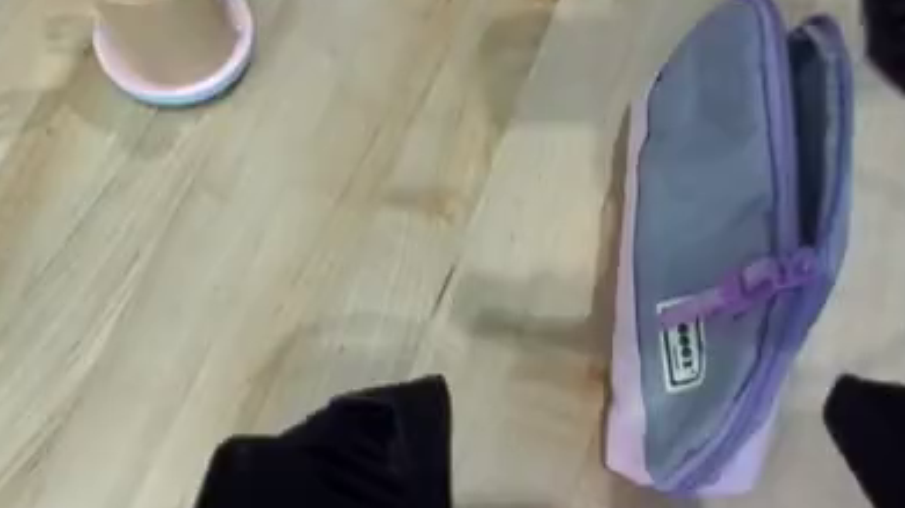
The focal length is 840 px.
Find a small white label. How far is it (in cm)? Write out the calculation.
Position in the image: (683, 346)
Opposite edges: (683, 323), (683, 390)
Size in the image = 390 − 323 = 67 px
Real size ≈ 2.7 cm
Depth = focal length × real size / size in the image = 840 × 2.7 / 67 = 33.9 cm
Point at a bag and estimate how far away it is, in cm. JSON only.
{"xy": [741, 114], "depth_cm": 36.1}
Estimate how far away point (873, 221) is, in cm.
44.3
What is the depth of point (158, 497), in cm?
37.7
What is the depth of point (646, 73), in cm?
46.1
